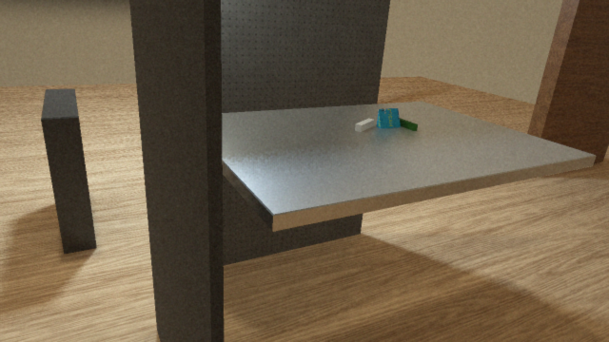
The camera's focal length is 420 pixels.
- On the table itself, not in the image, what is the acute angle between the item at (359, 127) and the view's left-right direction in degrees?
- 57°.
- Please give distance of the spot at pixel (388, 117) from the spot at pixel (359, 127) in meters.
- 0.109 meters.
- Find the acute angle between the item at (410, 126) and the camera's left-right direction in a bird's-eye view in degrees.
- 59°.
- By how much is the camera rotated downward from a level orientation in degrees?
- 21°.
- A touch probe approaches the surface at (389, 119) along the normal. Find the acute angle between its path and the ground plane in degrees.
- 24°.
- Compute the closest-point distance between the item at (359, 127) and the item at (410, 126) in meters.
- 0.073 meters.
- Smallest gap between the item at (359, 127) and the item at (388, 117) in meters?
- 0.008 meters.
